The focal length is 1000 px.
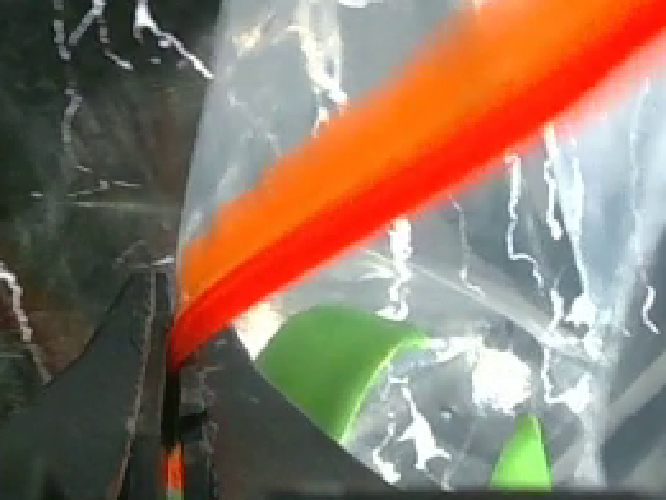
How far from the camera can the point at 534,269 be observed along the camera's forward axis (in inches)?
10.81

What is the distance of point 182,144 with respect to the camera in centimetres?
18.4

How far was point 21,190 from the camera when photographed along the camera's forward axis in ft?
0.537

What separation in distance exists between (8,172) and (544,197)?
153 mm

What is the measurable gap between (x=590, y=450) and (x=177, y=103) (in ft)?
0.660

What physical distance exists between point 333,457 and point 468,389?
0.188 m

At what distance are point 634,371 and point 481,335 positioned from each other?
84mm

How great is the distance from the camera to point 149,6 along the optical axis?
170 mm

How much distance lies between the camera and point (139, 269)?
0.185 meters

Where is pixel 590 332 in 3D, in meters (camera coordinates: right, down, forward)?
(0.073, 0.023, 0.304)

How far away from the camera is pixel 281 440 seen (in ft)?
0.290

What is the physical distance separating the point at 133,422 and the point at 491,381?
0.642 ft

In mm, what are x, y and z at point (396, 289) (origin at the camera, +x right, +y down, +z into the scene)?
(14, 9, 238)

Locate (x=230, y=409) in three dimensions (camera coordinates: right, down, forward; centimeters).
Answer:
(-1.0, 1.5, 9.4)

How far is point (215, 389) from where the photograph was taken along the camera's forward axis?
10.0cm

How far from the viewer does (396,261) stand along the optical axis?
0.235m

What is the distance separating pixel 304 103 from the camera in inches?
7.94

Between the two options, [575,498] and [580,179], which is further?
[580,179]

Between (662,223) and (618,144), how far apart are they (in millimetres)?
41
